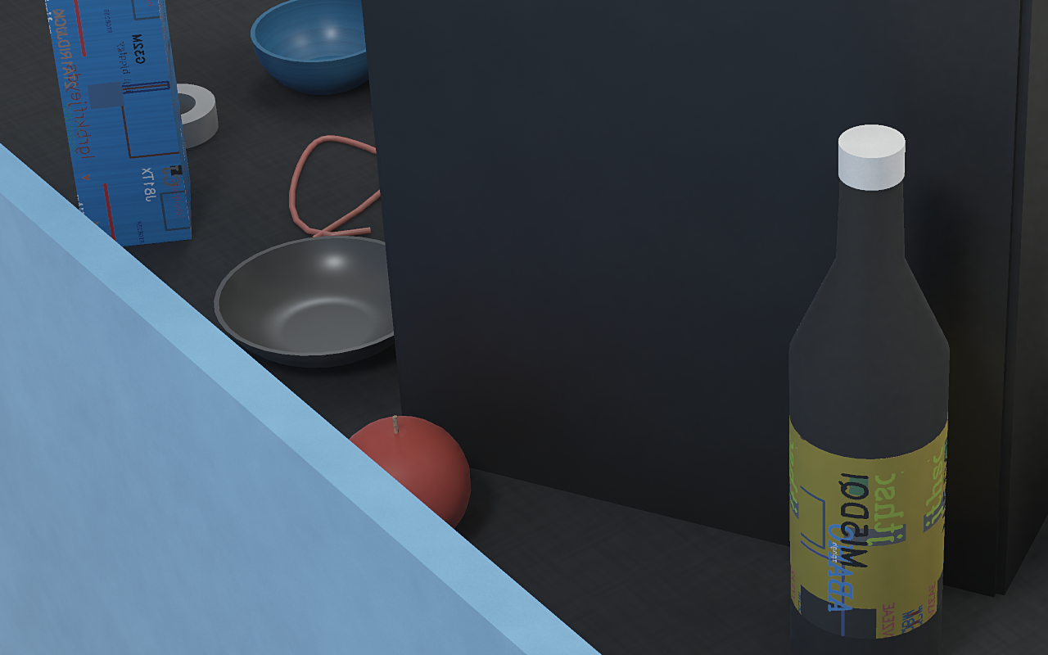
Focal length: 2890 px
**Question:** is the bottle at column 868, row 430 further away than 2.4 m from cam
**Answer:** no

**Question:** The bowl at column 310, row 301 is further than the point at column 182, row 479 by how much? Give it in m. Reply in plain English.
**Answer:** The bowl at column 310, row 301 sits deeper in the scene than the point at column 182, row 479, by 0.55 m.

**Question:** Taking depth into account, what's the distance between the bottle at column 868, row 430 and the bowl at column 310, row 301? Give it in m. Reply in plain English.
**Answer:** The bowl at column 310, row 301 lies at a distance from the bottle at column 868, row 430 of about 0.51 m.

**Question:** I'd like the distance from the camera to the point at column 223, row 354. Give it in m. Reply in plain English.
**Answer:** Looking through the camera, the point at column 223, row 354 is about 1.16 m away.

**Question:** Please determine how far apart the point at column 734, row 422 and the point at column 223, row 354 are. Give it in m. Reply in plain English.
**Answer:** The straight-line distance between the point at column 734, row 422 and the point at column 223, row 354 is 0.43 m.

